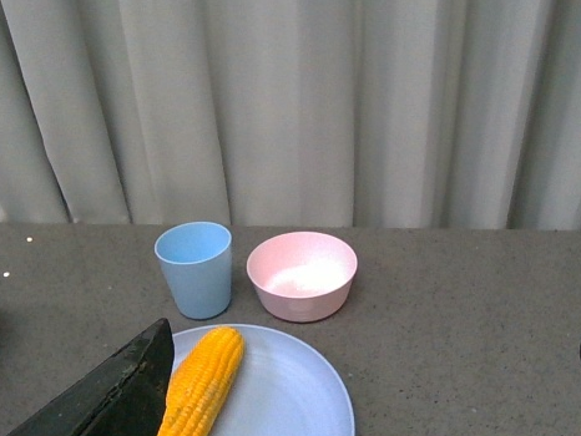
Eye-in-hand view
**Do you have the plate in sight?**
yep

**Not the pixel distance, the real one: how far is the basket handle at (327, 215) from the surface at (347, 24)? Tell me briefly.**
This photo doesn't show any basket handle.

**What's the z-distance of the surface at (547, 344) from the camera? Tell me briefly.**
18.6 in.

**From where this photo was taken, how far away is the surface at (223, 13)? Tell me briefly.**
Looks like 22.3 in.

